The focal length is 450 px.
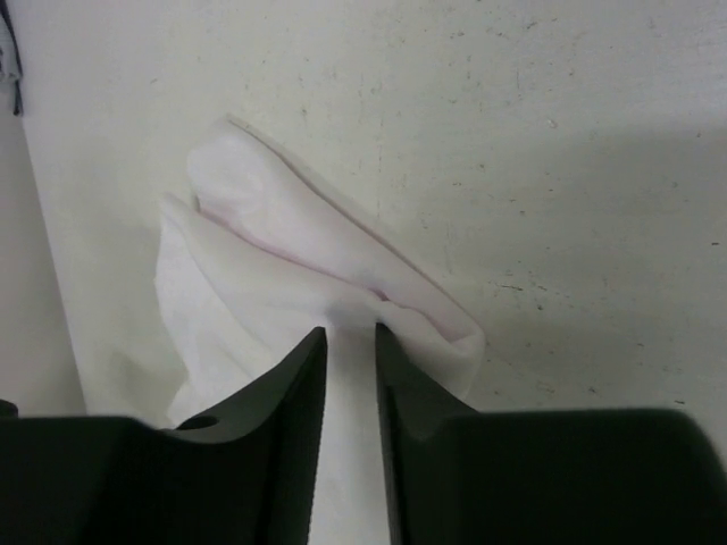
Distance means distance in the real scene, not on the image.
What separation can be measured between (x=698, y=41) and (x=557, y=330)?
70 mm

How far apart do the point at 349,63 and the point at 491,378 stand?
0.113 meters

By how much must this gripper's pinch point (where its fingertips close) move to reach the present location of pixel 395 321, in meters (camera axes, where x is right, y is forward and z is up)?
(0.015, -0.008, 0.005)

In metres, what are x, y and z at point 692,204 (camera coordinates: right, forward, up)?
(0.068, 0.092, 0.015)

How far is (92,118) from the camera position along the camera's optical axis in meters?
0.344

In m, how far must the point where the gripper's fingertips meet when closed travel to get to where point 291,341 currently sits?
0.035

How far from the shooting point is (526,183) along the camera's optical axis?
11.6 cm

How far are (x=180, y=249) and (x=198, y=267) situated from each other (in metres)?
0.023

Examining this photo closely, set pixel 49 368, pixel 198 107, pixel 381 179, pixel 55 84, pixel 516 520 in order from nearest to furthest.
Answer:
pixel 516 520 → pixel 381 179 → pixel 198 107 → pixel 55 84 → pixel 49 368

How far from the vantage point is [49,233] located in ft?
1.778

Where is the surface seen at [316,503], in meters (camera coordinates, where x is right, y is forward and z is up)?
(-0.009, 0.082, -0.042)

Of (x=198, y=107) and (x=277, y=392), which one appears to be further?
(x=198, y=107)

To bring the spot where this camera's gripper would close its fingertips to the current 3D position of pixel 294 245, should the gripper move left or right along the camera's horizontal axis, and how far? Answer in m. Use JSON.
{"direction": "left", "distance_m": 0.022}

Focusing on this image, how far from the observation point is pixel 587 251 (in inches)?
4.28

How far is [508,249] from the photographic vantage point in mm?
123

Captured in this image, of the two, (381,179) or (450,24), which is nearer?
(450,24)

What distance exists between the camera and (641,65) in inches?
3.67

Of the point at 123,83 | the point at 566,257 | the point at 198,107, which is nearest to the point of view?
the point at 566,257

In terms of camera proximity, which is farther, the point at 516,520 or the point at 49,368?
the point at 49,368

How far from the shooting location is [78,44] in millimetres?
331

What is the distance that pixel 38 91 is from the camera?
44.5 centimetres

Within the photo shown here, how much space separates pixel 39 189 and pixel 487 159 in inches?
23.53

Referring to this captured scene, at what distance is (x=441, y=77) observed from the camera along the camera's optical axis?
127 millimetres

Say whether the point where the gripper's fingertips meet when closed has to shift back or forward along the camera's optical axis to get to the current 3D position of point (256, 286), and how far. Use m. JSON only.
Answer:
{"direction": "forward", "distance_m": 0.025}

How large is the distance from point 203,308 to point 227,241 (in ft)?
0.141

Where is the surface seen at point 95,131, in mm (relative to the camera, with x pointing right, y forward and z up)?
(-209, 343, 113)

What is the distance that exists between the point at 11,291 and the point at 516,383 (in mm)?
691
